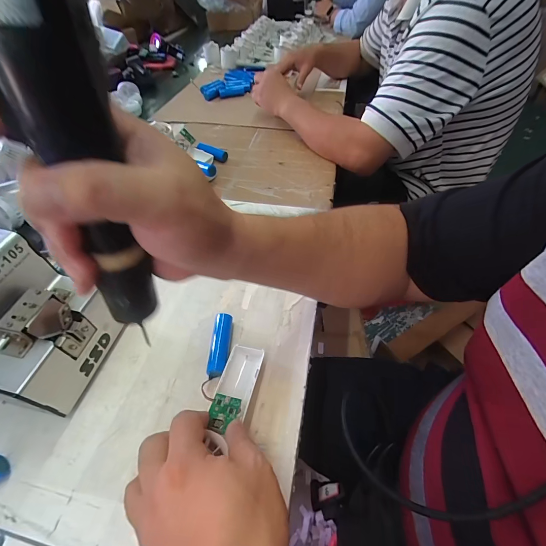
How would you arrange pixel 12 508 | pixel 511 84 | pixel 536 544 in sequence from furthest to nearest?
pixel 511 84, pixel 12 508, pixel 536 544

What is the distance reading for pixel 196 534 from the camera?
16.5 cm

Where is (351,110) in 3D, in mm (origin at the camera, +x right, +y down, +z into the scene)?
(348, -720, 1262)

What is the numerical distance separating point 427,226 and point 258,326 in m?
0.221

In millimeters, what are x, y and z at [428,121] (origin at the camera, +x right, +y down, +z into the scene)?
(275, -269, 504)

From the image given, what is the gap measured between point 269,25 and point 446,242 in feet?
4.528

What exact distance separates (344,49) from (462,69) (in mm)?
468

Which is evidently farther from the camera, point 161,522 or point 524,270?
point 524,270

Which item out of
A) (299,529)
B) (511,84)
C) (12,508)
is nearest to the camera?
(12,508)

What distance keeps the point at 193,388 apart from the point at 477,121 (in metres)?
0.717

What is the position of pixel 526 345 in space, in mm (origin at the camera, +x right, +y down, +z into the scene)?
(187, 53, 210)

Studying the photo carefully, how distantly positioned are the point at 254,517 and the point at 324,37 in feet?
4.702

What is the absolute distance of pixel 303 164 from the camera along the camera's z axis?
1.926ft

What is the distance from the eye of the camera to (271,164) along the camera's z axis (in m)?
0.595

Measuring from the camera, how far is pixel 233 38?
42.16 inches

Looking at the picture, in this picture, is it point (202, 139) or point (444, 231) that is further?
point (202, 139)

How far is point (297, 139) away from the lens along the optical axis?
65.7 centimetres

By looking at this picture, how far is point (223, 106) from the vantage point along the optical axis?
82.4 centimetres

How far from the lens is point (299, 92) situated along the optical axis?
29.94 inches

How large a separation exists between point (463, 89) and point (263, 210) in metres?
0.416

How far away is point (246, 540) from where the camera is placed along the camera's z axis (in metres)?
0.165

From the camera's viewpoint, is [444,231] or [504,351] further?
[444,231]

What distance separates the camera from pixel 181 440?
0.685 feet
